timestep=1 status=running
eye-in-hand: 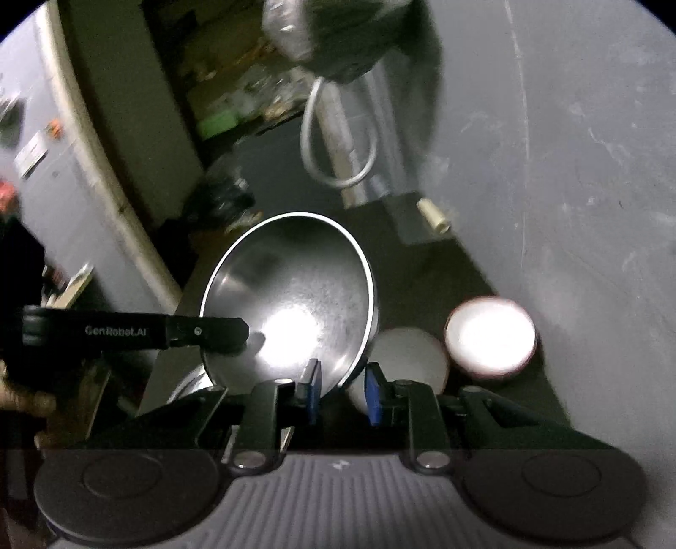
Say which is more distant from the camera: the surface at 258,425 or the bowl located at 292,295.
bowl located at 292,295

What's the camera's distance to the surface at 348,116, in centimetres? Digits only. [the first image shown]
72.5

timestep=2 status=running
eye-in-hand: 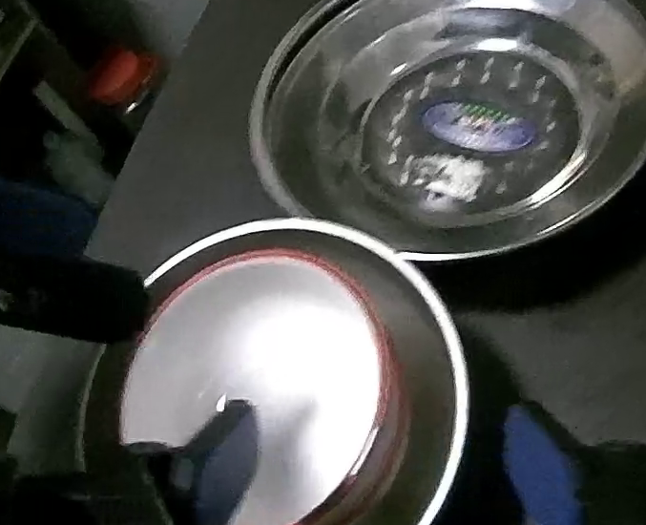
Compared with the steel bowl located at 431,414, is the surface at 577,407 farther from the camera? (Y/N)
Y

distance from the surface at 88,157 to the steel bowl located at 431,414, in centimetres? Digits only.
132.1

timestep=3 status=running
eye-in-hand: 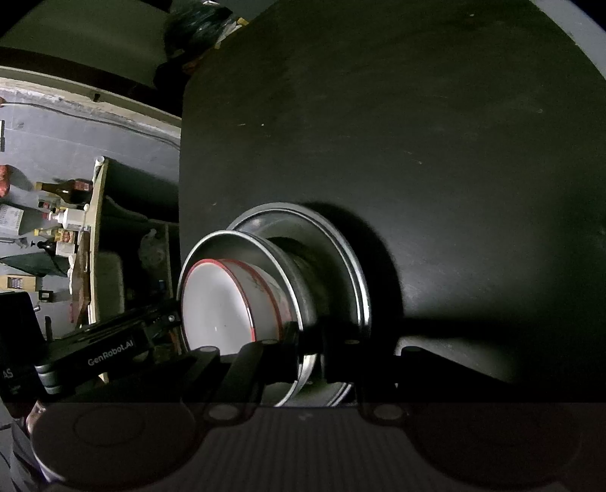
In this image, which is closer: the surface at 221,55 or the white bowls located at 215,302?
white bowls located at 215,302

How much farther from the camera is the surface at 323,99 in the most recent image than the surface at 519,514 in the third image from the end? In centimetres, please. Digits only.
17.8

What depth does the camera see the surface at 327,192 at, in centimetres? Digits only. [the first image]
124.0

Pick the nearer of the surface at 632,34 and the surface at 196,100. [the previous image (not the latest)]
surface at 632,34

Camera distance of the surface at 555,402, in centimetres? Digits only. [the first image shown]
22.5

